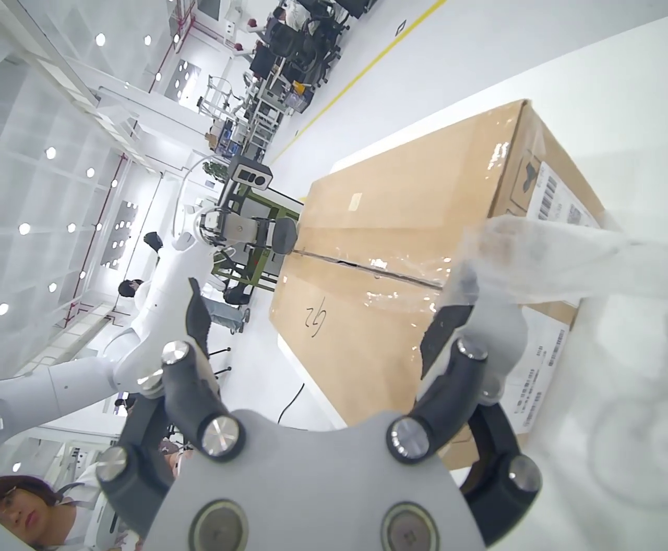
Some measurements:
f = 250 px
> Compute the depth difference, the surface at [111, 355] minus the surface at [396, 398]. Answer in inches. Format: JSON
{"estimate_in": 11.8}
> From where this photo was taken, how far away is the surface at [164, 376] in inches? Format: JSON
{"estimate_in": 2.8}
> Give me the depth of the surface at [453, 517]. Answer in inches. Format: JSON
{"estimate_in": 1.7}
> Estimate the distance from the camera to the surface at [369, 391]. Answer in inches. Format: JSON
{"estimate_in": 7.2}
> distance from the surface at [159, 195] to the surface at [453, 517] in inches? Format: JSON
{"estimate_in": 286.8}
> Find the depth of the surface at [159, 195]. Answer in inches. Format: JSON
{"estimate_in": 232.6}
> Straight-line distance, the surface at [164, 376] to the surface at [105, 216] in inches? Format: JSON
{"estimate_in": 302.9}
> How long would a straight line from the surface at [111, 355] to the surface at [369, 391] be in inches? Format: JSON
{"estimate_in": 20.6}
